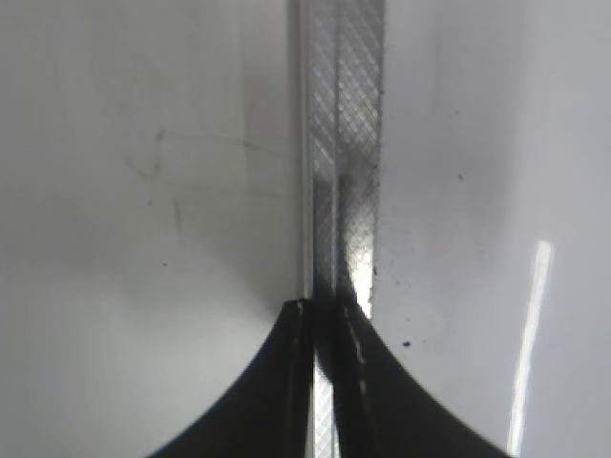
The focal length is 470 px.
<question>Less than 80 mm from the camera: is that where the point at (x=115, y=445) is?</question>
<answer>No</answer>
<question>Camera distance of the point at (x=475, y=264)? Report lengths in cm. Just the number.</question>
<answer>12.7</answer>
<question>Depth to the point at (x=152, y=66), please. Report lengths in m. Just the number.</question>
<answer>0.102</answer>
